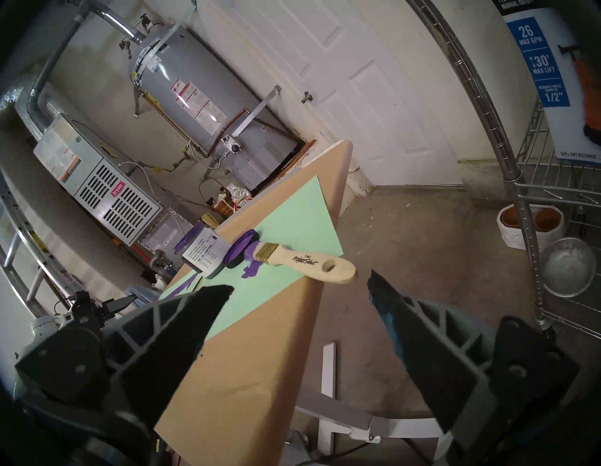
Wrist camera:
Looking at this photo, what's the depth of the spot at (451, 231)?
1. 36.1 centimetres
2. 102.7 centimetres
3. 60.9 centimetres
2
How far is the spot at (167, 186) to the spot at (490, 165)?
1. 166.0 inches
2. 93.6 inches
2
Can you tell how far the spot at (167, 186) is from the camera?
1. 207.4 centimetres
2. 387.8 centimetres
1
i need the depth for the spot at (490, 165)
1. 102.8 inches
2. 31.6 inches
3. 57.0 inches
2
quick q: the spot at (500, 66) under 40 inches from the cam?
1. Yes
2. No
1
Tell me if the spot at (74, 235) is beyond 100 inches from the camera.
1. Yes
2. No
2
